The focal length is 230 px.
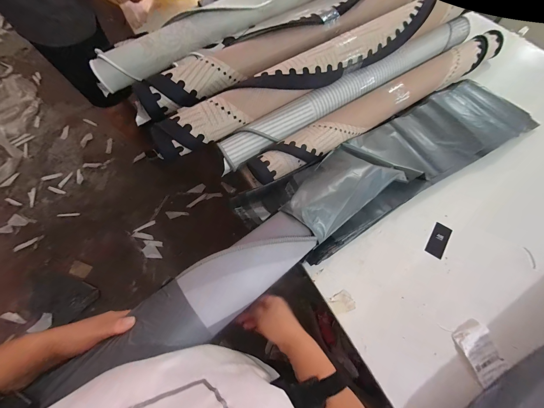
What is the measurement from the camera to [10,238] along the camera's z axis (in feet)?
4.826

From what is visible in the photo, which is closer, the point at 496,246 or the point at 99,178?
the point at 496,246

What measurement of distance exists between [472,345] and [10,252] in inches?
87.96

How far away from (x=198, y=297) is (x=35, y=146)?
7.587 feet

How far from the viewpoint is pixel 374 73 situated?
705 mm

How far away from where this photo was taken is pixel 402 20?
2.200 feet

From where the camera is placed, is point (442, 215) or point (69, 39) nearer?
point (442, 215)

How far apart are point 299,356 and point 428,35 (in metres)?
0.976

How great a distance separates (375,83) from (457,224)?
46.1 centimetres

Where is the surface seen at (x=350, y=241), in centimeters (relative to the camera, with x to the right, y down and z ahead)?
(19.5, 9.4, 57.3)

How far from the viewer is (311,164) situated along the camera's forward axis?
611 mm

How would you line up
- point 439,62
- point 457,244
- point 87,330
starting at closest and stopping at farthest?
point 87,330 → point 457,244 → point 439,62

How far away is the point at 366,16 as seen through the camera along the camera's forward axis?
72.8 cm

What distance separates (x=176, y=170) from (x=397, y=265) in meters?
1.401

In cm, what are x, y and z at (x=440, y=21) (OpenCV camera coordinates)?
(53.9, -58.1, 74.0)

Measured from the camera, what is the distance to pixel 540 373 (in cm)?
41.3

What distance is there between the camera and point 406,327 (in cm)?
49.8

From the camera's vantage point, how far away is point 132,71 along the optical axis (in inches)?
28.31

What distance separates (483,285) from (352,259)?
0.294 metres

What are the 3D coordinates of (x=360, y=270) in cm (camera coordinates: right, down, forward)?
(20.9, 15.7, 54.9)

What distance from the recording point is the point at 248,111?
0.608 m

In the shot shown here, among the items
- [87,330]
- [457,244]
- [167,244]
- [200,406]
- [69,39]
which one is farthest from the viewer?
[167,244]

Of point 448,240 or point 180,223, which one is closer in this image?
point 448,240
